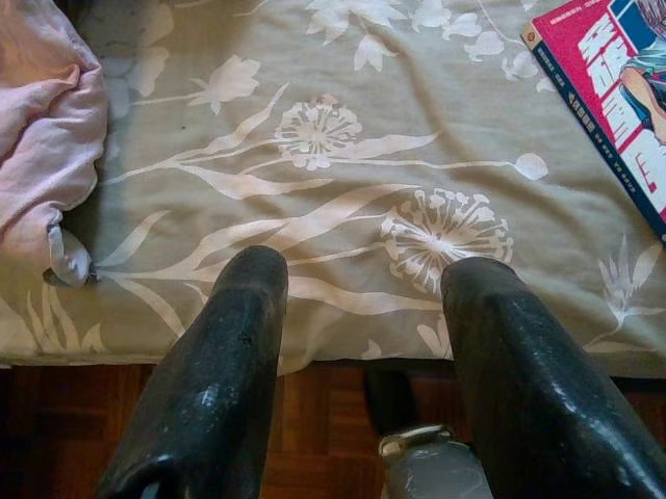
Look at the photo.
Q1. How much distance lies between the comic book located at <613, 95> and point <200, 290>, point to point, in cm? Just the number.
A1. 29.8

Q2. Find the distance between point <119, 329> and point <327, 105>. Report lengths in cm. Just the number.
A2. 21.5

Q3. i need the depth for the comic book located at <613, 95>
Report lengths in cm. Just the number.
A3. 26.6

Q4. need distance the pink quilt located at <41, 114> to the bed sheet located at <343, 177>
Report lengths in cm. Just the number.
A4. 19.0

